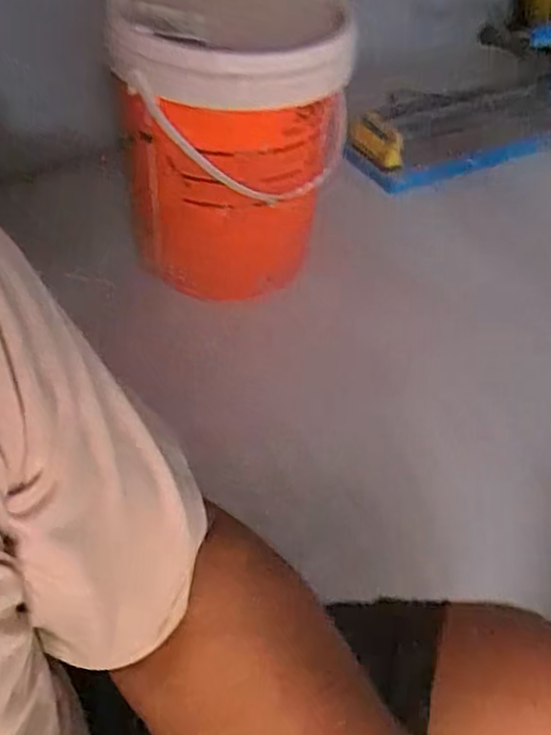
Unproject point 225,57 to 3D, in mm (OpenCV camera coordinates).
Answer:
(-55, -341, 762)

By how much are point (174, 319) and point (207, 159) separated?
13.86 inches

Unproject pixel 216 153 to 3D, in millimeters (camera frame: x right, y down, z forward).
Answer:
(-69, -253, 821)

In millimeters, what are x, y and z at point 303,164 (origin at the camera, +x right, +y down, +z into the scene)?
(36, -261, 898)

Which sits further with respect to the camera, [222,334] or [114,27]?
[222,334]

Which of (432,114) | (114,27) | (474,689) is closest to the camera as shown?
(474,689)

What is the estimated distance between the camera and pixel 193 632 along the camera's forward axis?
332 millimetres

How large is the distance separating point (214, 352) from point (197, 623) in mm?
836

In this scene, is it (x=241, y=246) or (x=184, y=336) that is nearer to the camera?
(x=241, y=246)

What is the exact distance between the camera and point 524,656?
0.440m

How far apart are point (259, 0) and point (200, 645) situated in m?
0.848

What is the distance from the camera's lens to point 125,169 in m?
0.943

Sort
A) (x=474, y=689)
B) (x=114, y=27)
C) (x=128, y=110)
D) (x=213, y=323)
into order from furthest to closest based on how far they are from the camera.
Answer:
(x=213, y=323) → (x=128, y=110) → (x=114, y=27) → (x=474, y=689)

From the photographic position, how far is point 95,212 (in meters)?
1.029

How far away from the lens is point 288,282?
3.424 ft

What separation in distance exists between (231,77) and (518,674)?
64.3 centimetres

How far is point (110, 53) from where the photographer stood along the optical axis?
0.794m

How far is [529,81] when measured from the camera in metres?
1.331

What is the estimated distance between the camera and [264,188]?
0.881 meters

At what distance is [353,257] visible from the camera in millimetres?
1160

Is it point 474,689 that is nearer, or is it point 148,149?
point 474,689

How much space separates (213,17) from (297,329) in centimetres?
46.7

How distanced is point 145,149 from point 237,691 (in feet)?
2.369
